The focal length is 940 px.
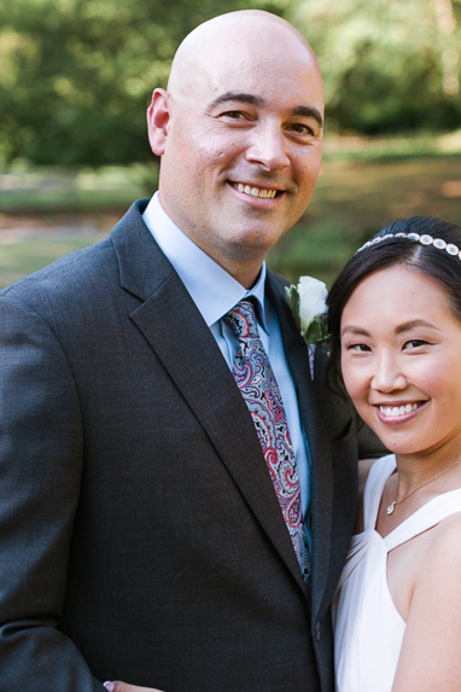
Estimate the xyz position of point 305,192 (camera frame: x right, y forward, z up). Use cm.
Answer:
(14, 176, 28)

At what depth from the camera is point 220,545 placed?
1464 millimetres

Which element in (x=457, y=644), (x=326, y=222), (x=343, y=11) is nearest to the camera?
(x=457, y=644)

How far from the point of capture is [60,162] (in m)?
18.0

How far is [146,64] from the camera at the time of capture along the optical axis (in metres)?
15.2

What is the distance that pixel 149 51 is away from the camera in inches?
596

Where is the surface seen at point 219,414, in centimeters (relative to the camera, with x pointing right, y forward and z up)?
(-2, 149, -11)

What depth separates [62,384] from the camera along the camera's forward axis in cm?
137

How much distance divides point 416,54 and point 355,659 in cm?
2740

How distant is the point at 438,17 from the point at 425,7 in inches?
70.7

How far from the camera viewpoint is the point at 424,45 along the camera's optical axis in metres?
25.4

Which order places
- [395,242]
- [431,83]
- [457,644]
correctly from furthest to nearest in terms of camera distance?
[431,83]
[395,242]
[457,644]

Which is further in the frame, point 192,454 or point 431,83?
point 431,83

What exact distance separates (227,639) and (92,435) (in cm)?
40

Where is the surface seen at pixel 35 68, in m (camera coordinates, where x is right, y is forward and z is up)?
(-3.28, 16.33, 4.67)

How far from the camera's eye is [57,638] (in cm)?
133

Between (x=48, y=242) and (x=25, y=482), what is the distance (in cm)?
1396

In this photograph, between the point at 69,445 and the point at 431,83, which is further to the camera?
the point at 431,83

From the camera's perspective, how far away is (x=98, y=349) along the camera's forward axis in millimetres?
1443

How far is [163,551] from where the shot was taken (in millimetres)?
1444

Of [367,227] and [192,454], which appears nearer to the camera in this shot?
[192,454]

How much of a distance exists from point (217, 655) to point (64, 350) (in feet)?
1.77

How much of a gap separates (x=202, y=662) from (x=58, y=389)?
1.62 ft
